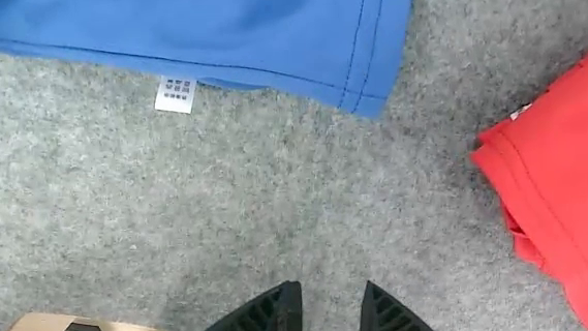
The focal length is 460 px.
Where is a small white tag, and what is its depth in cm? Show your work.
Position in the image: (176, 92)
Endpoints: (157, 92), (194, 97)
Size in the image = √((194 - 157)² + (97 - 92)²) = 37 px
Real size ≈ 1.6 cm
Depth = focal length × real size / size in the image = 460 × 1.6 / 37 = 19.9 cm
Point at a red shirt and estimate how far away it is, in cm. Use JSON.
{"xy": [580, 210], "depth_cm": 20.8}
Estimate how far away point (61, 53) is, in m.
0.184
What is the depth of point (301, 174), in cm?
21.7
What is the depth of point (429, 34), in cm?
20.2
